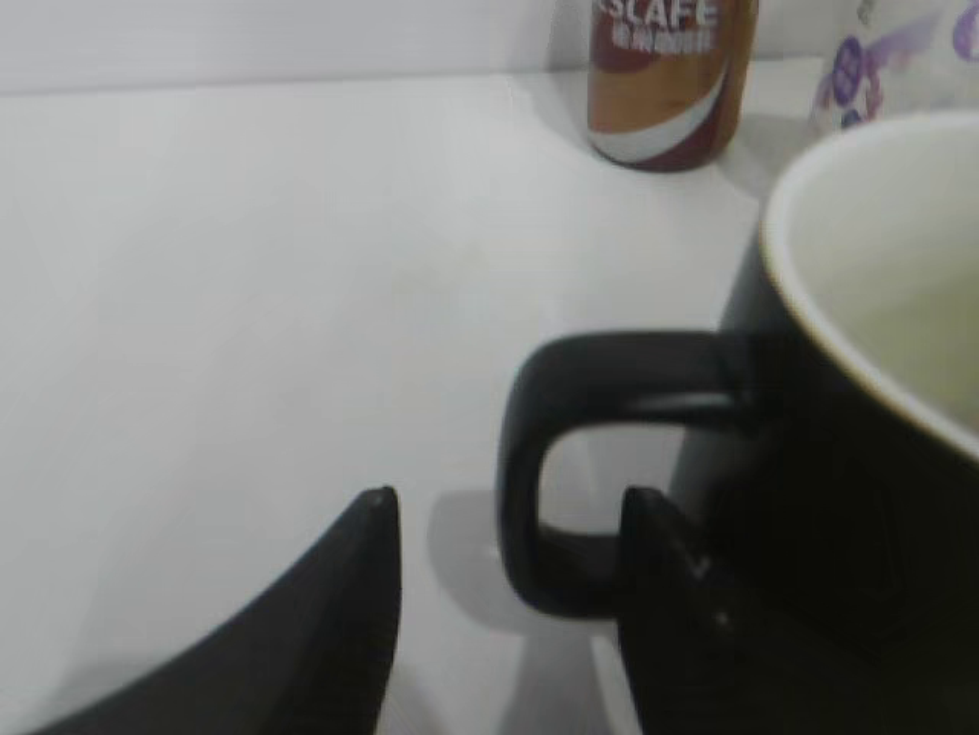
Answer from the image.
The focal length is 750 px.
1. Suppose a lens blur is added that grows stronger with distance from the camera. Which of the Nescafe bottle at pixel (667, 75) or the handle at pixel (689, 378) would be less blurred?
the handle
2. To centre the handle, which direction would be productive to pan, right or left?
right
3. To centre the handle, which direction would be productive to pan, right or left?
right
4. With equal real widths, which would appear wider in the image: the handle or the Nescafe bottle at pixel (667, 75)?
the handle
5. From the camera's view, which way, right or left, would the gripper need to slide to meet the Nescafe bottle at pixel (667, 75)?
right
